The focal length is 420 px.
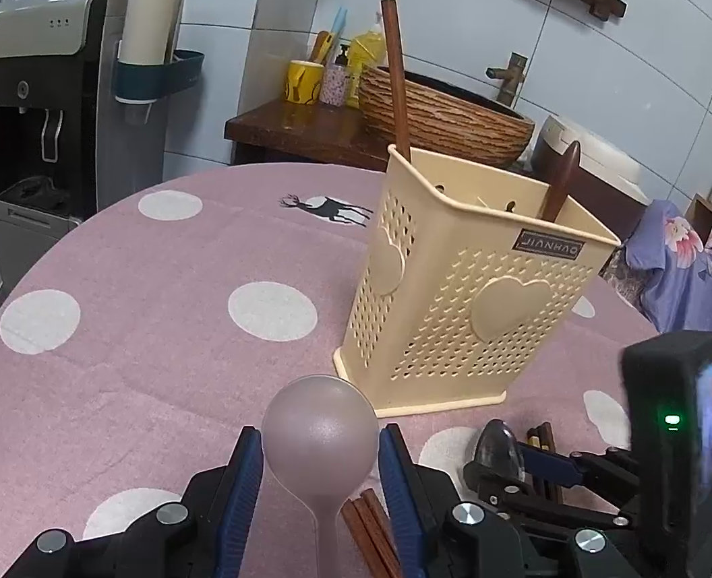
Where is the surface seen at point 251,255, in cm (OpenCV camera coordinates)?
(-9.5, -3.1, 36.7)

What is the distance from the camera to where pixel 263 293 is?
329 millimetres

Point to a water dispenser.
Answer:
(51, 102)

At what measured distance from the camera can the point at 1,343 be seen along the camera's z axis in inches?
8.24

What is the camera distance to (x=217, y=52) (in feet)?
2.27

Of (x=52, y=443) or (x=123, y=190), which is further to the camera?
(x=123, y=190)

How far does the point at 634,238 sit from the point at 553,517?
0.76 metres

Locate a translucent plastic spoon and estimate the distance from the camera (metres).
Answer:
(321, 439), 0.115 metres

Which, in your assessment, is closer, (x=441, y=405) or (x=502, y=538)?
(x=502, y=538)

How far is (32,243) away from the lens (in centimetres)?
64.3

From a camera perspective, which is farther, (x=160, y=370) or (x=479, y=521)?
(x=160, y=370)

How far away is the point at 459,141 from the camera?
2.310 feet

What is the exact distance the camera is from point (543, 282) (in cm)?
21.6

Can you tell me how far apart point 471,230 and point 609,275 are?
0.73 metres

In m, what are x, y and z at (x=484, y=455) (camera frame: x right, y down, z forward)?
(0.079, 0.097, 0.225)

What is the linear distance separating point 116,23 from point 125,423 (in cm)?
62.2

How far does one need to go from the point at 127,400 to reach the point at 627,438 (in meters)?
0.41

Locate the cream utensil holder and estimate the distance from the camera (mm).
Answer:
(469, 311), 216 mm

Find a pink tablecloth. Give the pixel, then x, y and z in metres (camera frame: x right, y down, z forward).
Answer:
(159, 365), at (-0.127, 0.048, 0.243)

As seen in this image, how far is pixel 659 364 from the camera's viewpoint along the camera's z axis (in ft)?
0.35

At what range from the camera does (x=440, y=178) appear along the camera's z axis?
0.23m
